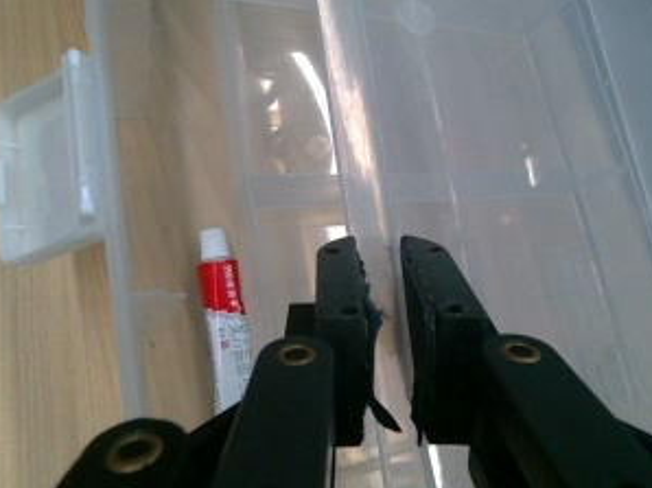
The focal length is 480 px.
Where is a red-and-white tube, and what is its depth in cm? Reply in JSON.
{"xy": [217, 270], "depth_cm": 24.1}
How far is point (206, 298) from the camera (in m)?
0.240
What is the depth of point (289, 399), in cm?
6.1
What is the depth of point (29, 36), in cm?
26.0
